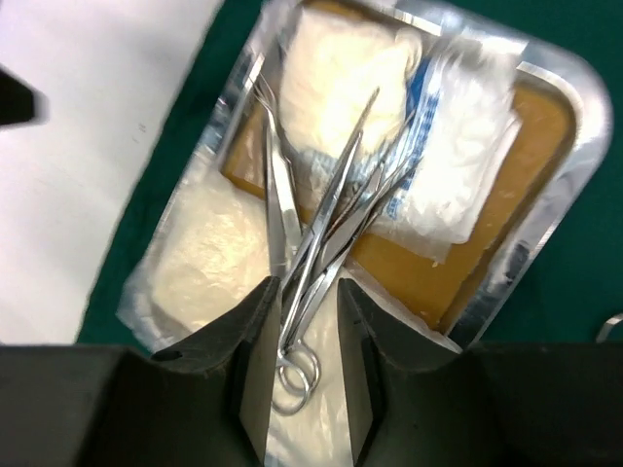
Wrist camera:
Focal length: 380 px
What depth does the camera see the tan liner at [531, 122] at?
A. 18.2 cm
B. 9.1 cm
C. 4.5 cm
A. 18.2 cm
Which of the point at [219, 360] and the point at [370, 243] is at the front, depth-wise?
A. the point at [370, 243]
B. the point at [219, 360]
B. the point at [219, 360]
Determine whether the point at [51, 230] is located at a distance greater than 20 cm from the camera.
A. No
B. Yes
B. Yes
